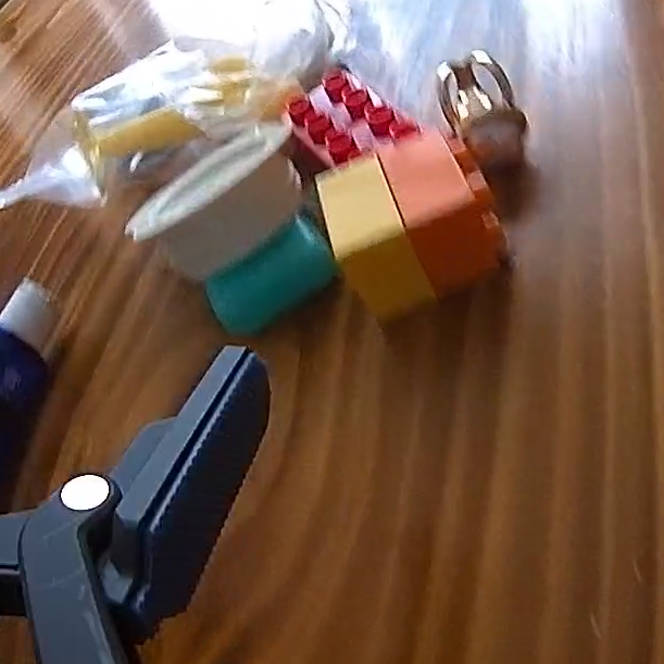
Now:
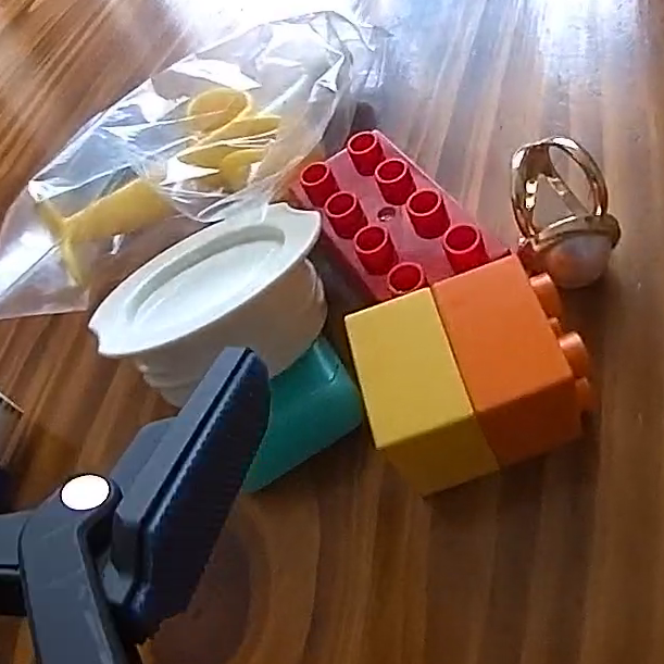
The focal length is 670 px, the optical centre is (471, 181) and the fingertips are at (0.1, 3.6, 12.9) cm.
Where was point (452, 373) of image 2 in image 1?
[391, 207]
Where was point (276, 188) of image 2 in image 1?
[265, 112]
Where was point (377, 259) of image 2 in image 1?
[343, 152]
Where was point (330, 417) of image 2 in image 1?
[308, 273]
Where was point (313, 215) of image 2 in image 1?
[294, 128]
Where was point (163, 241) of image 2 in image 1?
[174, 160]
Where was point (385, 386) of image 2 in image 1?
[343, 221]
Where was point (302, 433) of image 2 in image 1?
[287, 286]
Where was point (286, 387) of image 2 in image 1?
[275, 250]
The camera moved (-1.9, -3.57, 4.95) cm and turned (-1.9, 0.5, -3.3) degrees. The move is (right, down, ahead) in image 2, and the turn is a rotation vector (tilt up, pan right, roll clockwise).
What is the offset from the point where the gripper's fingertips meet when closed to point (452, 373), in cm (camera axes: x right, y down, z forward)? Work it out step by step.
Same point in image 1: (391, 207)
Lens distortion: small
Corrected for the turn = (391, 207) rotated by (1.9, -0.5, 3.3) degrees = (384, 180)
Disparity in y = 180 - 373 = -193 px
Pixels from centre = 180 - 181 = -1 px
Depth = (focal length · move down - pixels from centre · move ahead) / disparity = (670 · (-3.57) - (-1) · 4.95) / (-193) = (-2391.9 - (-4.95)) / (-193) = -2386.95 / (-193) = 12.4 cm
Right of the camera ≈ -0.4 cm
Down from the camera ≈ 3.7 cm
From the fingertips = (right, down, depth) - fingertips = (-0.4, 3.7, 12.4) - (0.1, 3.6, 12.9) = (-0.5, 0.1, -0.5) cm
Between the fingers? yes
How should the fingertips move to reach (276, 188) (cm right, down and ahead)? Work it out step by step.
Same point in image 1: (265, 112)
Lens distortion: small
Corrected for the turn = (265, 112) rotated by (1.9, -0.5, 3.3) degrees = (263, 77)
Disparity in y = 77 - 188 = -111 px
Pixels from centre = 77 - 181 = -104 px
Depth = (focal length · move down - pixels from centre · move ahead) / disparity = (670 · (-3.57) - (-104) · 4.95) / (-111) = (-2391.9 - (-514.8)) / (-111) = -1877.1 / (-111) = 16.9 cm
Right of the camera ≈ -5.1 cm
Down from the camera ≈ 0.2 cm
From the fingertips = (right, down, depth) - fingertips = (-5.1, 0.2, 16.9) - (0.1, 3.6, 12.9) = (-5.2, -3.4, 4.0) cm
Between the fingers? no
